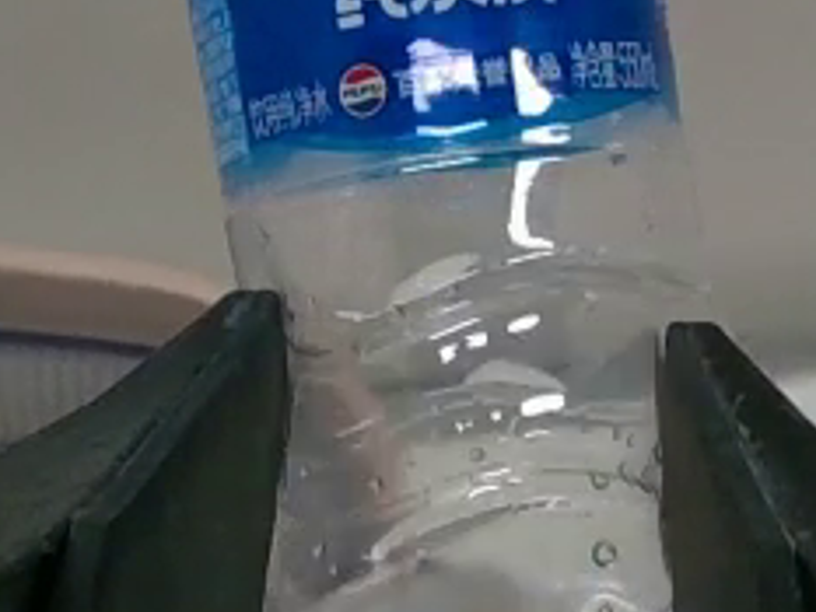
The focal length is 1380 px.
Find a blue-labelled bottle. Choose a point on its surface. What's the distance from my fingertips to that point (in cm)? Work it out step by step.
Where the fingertips would meet: pixel (472, 348), depth: about 14.9 cm
Blue-labelled bottle: pixel (383, 155), depth: about 14.3 cm
Forward = object depth - fingertip depth = 14.3 - 14.9 = -0.6 cm
Right of the fingertips: about -0.9 cm
Down from the fingertips: about -2.1 cm
Distance = sqrt(forward^2 + right^2 + down^2) = sqrt((-0.6)^2 + (-0.9)^2 + (-2.1)^2) = 2.4 cm
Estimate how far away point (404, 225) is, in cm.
14.6
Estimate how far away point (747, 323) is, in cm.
82.9
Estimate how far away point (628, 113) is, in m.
0.15
